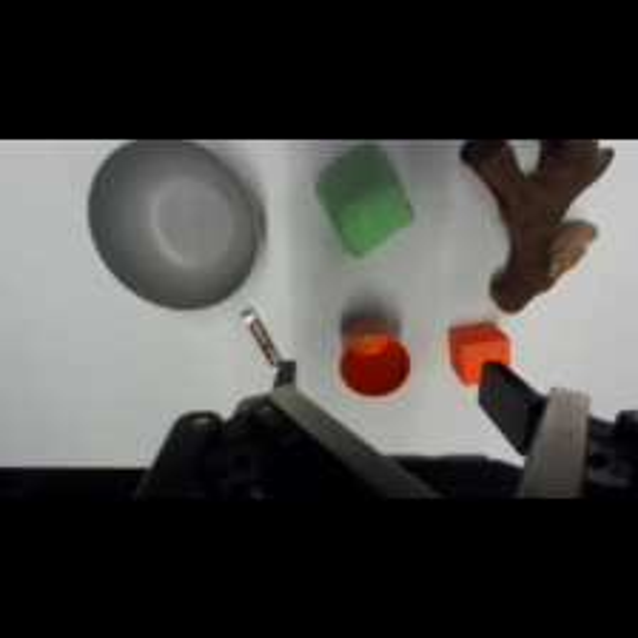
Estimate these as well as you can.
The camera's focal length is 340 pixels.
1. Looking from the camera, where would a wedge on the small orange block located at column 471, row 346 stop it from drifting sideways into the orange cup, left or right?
left
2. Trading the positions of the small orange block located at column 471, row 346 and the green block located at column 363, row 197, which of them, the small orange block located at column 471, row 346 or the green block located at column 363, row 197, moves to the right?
the green block
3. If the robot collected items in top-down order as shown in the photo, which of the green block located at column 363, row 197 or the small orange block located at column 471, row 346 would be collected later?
the small orange block
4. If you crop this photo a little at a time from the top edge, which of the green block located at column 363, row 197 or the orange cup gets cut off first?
the green block
